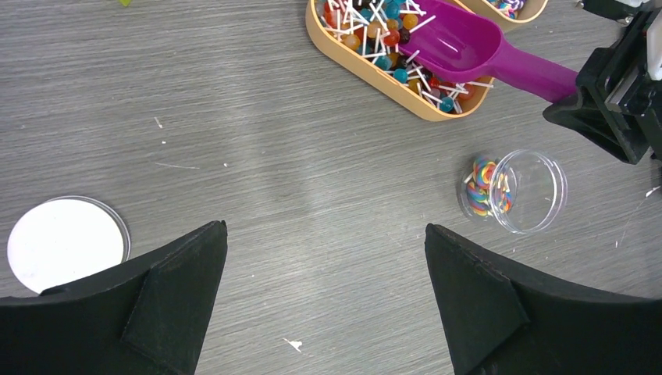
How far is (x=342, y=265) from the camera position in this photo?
1.128 feet

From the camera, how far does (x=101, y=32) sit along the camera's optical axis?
11.12 inches

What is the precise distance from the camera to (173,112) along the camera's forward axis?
299 millimetres

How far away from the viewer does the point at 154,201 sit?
0.298 m

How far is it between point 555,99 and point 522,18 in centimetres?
14.5

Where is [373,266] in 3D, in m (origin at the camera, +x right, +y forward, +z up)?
(0.045, 0.352, -0.080)

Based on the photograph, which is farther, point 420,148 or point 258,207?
point 420,148

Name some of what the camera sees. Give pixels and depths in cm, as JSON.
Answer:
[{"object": "candies", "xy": [375, 31], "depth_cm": 31.3}, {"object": "orange tray", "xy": [367, 69], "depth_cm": 30.8}, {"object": "white round lid", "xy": [66, 242], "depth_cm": 27.5}]

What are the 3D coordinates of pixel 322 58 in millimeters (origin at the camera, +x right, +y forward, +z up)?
(-8, 330, 129)

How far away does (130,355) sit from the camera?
3.10 inches

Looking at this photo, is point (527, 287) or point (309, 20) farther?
point (309, 20)

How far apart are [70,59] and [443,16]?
1.071 ft

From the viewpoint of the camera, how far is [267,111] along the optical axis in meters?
0.319

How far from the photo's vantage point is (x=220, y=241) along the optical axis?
0.143 meters

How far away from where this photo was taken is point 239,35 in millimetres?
310

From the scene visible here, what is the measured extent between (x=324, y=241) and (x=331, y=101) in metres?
0.139

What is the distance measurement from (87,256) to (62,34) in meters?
0.185

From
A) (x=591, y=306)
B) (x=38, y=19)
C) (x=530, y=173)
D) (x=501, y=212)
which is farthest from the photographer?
(x=530, y=173)
